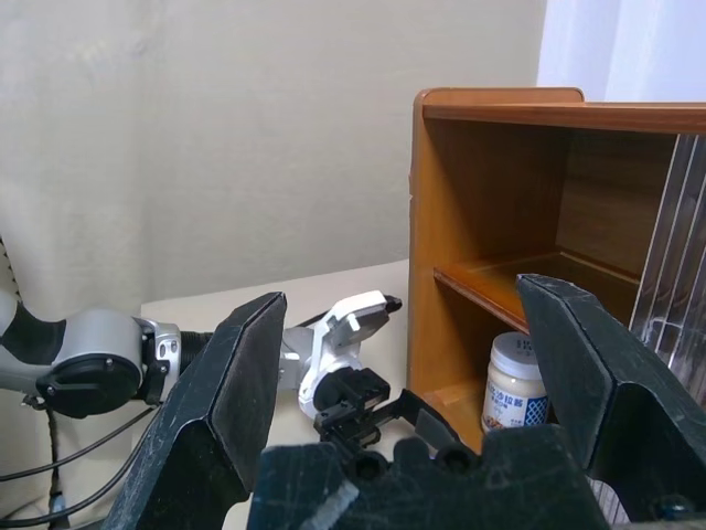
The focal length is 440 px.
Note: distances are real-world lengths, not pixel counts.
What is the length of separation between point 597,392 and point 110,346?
0.333 m

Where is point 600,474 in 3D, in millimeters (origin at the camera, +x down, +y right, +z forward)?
(35, 43, 72)

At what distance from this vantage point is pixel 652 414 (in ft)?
0.207

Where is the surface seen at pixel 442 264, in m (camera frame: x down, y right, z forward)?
(-0.002, 0.095, 0.432)

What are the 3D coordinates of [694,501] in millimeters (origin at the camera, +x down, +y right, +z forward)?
(32, 47, 57)

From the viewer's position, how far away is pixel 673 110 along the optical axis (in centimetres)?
20.5

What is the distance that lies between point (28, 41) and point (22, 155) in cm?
15.8

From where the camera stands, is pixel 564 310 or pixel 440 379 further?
pixel 440 379

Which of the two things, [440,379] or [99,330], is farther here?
[440,379]

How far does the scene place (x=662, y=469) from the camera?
62mm

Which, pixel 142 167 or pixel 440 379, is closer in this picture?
pixel 440 379

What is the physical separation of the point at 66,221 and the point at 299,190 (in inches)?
15.22

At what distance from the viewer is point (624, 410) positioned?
2.62 inches

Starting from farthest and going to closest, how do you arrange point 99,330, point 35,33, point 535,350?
point 35,33
point 99,330
point 535,350

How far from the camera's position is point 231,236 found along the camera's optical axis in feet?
2.573

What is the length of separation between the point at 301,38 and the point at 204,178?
0.286m

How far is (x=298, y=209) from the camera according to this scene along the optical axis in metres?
0.809

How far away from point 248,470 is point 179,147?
28.18 inches

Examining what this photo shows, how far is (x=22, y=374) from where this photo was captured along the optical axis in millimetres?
299

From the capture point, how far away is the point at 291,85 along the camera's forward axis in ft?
2.385

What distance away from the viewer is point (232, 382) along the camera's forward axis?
2.90 inches

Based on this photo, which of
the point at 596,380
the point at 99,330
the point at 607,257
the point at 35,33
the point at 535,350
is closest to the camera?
the point at 596,380

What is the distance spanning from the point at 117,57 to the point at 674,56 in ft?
2.816
